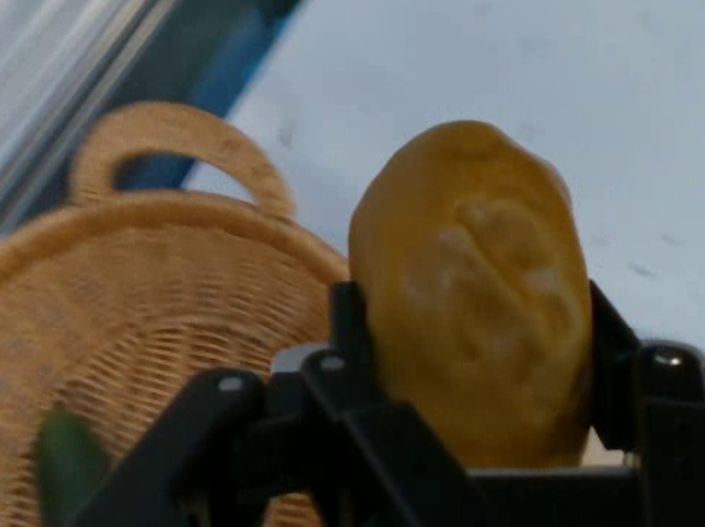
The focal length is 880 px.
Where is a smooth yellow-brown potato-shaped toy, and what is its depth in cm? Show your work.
Location: (466, 252)
Opposite edges: (370, 327), (587, 275)
Size in the image = √((587 - 370)² + (327 - 275)²) = 223 px
True size ≈ 3.9 cm
Depth = focal length · true size / size in the image = 880 · 3.9 / 223 = 15.4 cm
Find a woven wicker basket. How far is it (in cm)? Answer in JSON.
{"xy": [120, 293], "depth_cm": 46.9}
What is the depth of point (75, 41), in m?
0.65
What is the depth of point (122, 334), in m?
0.47
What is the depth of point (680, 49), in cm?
52.3
